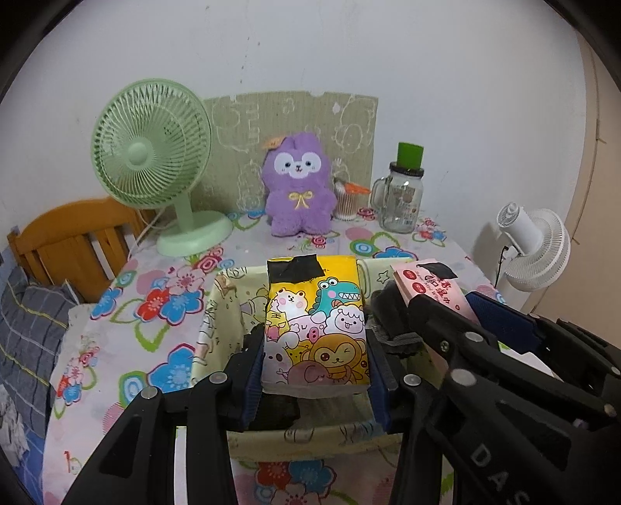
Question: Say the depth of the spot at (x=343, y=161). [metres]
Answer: approximately 0.522 metres

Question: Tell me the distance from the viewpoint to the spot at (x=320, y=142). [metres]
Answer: approximately 0.475 metres

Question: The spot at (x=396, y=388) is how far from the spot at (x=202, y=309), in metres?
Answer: approximately 0.298 metres

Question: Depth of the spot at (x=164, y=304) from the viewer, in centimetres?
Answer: approximately 30.7 centimetres

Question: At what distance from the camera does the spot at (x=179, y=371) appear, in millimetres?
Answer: approximately 226 millimetres

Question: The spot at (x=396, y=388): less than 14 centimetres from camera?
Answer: yes

